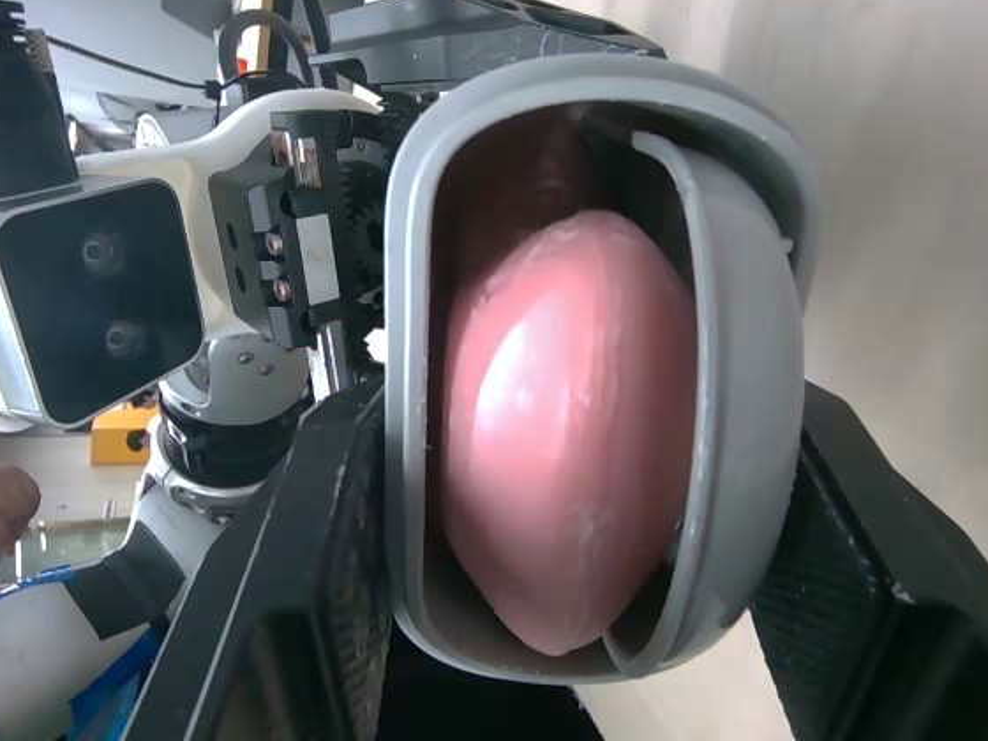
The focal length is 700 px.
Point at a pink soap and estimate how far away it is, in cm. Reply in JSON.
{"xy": [574, 426], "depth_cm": 5.8}
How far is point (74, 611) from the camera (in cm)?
28.8
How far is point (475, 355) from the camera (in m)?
0.064
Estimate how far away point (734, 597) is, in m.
0.065
